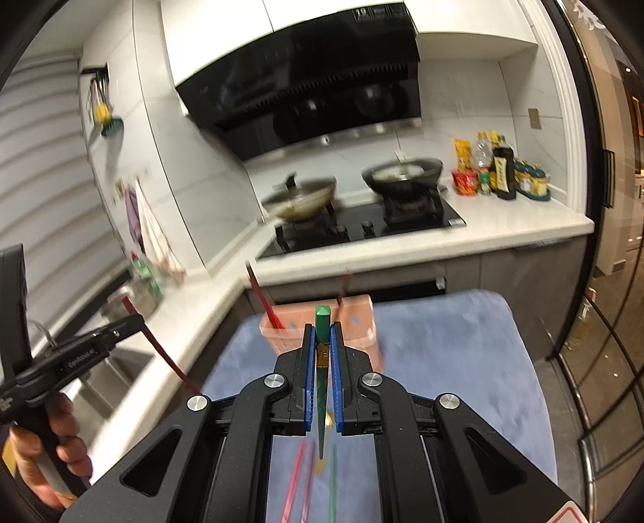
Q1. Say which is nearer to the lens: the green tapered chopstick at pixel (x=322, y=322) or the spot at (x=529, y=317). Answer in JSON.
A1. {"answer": "green tapered chopstick at pixel (x=322, y=322)"}

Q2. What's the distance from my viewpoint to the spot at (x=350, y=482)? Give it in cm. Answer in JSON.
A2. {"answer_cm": 26.7}

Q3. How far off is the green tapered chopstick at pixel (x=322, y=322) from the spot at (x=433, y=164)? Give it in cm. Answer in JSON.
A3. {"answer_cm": 92.2}

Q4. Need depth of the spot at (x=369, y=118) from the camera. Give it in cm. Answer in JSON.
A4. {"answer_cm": 92.3}

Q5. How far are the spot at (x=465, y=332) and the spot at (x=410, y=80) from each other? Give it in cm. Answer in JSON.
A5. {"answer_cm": 92.1}

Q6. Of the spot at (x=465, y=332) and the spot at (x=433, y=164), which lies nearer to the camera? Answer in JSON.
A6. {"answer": "spot at (x=465, y=332)"}

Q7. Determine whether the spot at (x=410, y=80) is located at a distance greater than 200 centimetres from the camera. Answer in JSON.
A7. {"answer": false}

